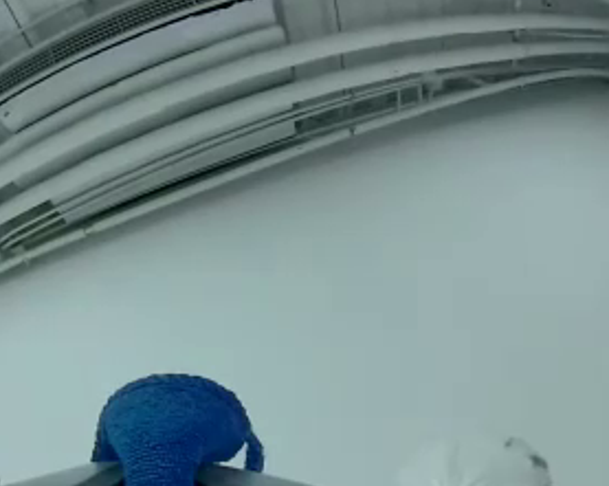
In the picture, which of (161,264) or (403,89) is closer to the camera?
(161,264)

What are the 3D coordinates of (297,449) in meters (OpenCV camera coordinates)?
(0.016, 0.511, 0.762)

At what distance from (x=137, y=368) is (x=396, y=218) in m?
1.108

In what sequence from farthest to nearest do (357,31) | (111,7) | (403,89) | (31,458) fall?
(403,89) → (357,31) → (111,7) → (31,458)

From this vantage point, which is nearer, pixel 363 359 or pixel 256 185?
pixel 363 359

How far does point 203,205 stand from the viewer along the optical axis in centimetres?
153.0

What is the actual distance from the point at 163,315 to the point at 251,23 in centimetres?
127.5

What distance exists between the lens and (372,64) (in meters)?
1.569

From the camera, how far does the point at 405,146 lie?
1.757m

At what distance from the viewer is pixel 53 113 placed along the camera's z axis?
44.25 inches

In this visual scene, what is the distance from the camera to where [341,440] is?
30.77 inches

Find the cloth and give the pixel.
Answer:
(168,429)

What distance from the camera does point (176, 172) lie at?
1.539 m

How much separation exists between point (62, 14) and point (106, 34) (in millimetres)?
317

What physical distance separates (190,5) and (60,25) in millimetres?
604

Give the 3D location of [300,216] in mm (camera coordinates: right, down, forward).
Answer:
(-17, -108, 1418)

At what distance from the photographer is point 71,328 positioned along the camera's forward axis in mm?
1037

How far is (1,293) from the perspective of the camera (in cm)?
119.7
